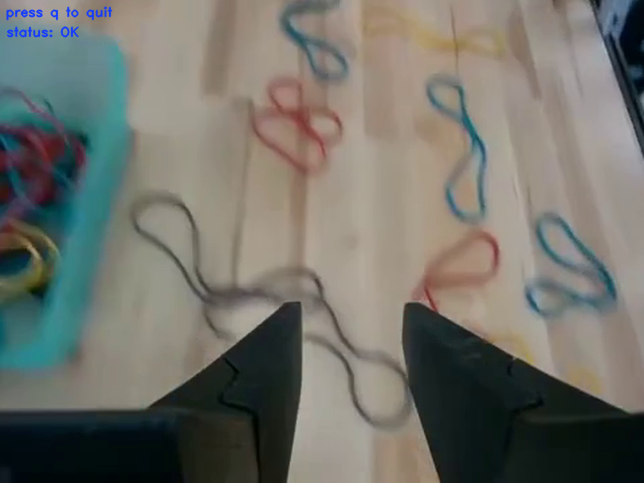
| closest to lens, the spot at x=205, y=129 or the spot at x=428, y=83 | The spot at x=205, y=129 |
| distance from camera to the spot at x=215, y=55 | 34.5 cm |
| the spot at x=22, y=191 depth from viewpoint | 23.7 cm |
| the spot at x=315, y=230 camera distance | 30.2 cm |
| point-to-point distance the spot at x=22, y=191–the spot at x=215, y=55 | 18.1 cm |
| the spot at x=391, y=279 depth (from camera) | 29.9 cm |
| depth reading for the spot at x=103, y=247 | 26.4 cm |
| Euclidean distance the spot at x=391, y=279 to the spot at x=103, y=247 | 18.6 cm |
